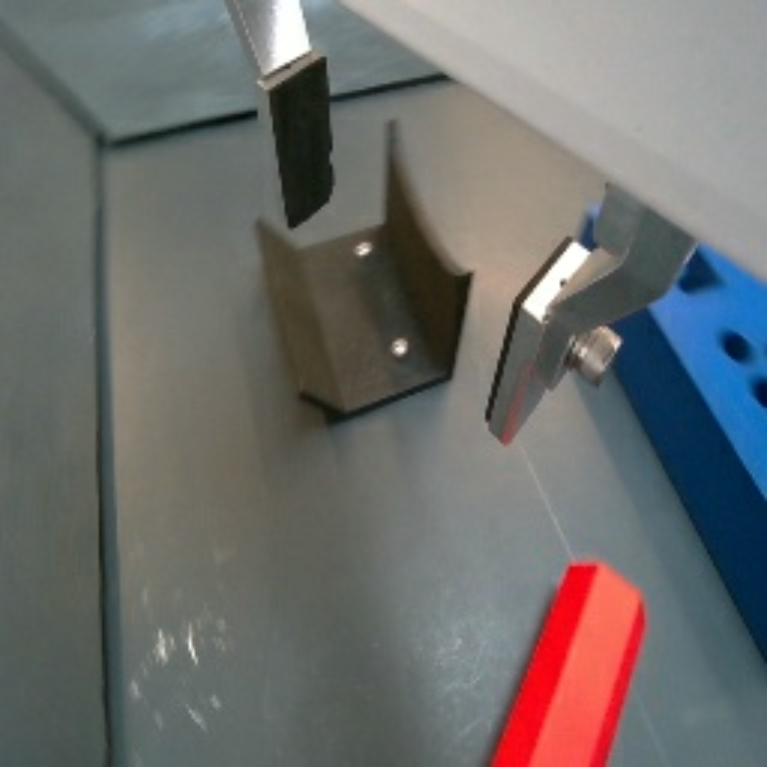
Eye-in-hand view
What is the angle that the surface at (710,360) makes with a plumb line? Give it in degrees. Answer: 90
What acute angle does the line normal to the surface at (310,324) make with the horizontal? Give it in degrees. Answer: 39
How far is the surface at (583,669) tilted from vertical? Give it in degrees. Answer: 89
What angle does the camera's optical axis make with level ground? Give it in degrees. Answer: 54
